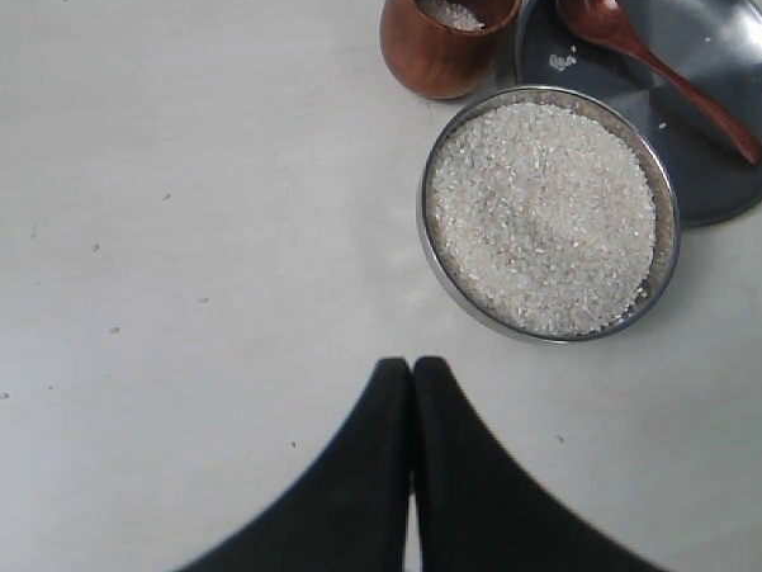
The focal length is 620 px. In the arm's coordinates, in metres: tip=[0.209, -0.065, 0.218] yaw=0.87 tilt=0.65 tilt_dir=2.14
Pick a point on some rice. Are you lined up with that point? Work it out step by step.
Rice: pixel (542, 216)
Going straight down, the gripper lands at: (314, 403)
Gap right in the picture ≈ 0.111 m
Gap up in the picture ≈ 0.096 m
Picture right, in the arm's axes = (cos(yaw), sin(yaw)) = (cos(0.87), sin(0.87)) = (0.645, 0.764)
Picture up, in the arm's axes = (-sin(yaw), cos(yaw)) = (-0.764, 0.645)
Move = gap right × picture right + gap up × picture up = 0.111 × (0.645, 0.764) + 0.096 × (-0.764, 0.645) = (-0.002, 0.147) m
Target = tip + move = (0.209, -0.065) + (-0.002, 0.147) = (0.207, 0.082) m
Length of the move = √((-0.002)² + 0.147²) = 0.147 m
Lined up (within 0.02 m)? 0.147 ≥ 0.02, so no
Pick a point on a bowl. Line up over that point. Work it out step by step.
Bowl: pixel (578, 103)
Going straight down, the gripper lands at: (314, 403)
Gap right in the picture ≈ 0.132 m
Gap up in the picture ≈ 0.160 m
Picture right, in the arm's axes = (cos(yaw), sin(yaw)) = (cos(0.87), sin(0.87)) = (0.645, 0.764)
Picture up, in the arm's axes = (-sin(yaw), cos(yaw)) = (-0.764, 0.645)
Move = gap right × picture right + gap up × picture up = 0.132 × (0.645, 0.764) + 0.160 × (-0.764, 0.645) = (-0.037, 0.204) m
Target = tip + move = (0.209, -0.065) + (-0.037, 0.204) = (0.172, 0.139) m
Length of the move = √((-0.037)² + 0.204²) = 0.207 m
Already lined up (within 0.02 m)? 0.207 ≥ 0.02, so no
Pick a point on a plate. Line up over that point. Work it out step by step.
Plate: pixel (697, 20)
Going straight down, the gripper lands at: (314, 403)
Gap right in the picture ≈ 0.257 m
Gap up in the picture ≈ 0.263 m
Picture right, in the arm's axes = (cos(yaw), sin(yaw)) = (cos(0.87), sin(0.87)) = (0.645, 0.764)
Picture up, in the arm's axes = (-sin(yaw), cos(yaw)) = (-0.764, 0.645)
Move = gap right × picture right + gap up × picture up = 0.257 × (0.645, 0.764) + 0.263 × (-0.764, 0.645) = (-0.035, 0.366) m
Target = tip + move = (0.209, -0.065) + (-0.035, 0.366) = (0.174, 0.301) m
Length of the move = √((-0.035)² + 0.366²) = 0.368 m
Already lined up (within 0.02 m)? 0.368 ≥ 0.02, so no
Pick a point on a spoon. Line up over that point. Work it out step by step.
Spoon: pixel (590, 10)
Going straight down, the gripper lands at: (314, 403)
Gap right in the picture ≈ 0.171 m
Gap up in the picture ≈ 0.254 m
Picture right, in the arm's axes = (cos(yaw), sin(yaw)) = (cos(0.87), sin(0.87)) = (0.645, 0.764)
Picture up, in the arm's axes = (-sin(yaw), cos(yaw)) = (-0.764, 0.645)
Move = gap right × picture right + gap up × picture up = 0.171 × (0.645, 0.764) + 0.254 × (-0.764, 0.645) = (-0.084, 0.294) m
Target = tip + move = (0.209, -0.065) + (-0.084, 0.294) = (0.125, 0.229) m
Length of the move = √((-0.084)² + 0.294²) = 0.306 m
Already lined up (within 0.02 m)? 0.306 ≥ 0.02, so no
